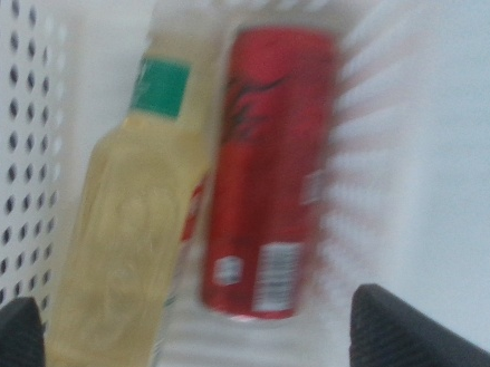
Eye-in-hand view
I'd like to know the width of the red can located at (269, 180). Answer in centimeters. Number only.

4.9

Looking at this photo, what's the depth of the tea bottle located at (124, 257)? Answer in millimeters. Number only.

234

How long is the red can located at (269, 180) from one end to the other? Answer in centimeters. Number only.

14.4

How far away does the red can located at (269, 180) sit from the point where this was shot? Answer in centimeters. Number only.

24.4

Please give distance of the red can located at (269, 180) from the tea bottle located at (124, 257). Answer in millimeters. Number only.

78

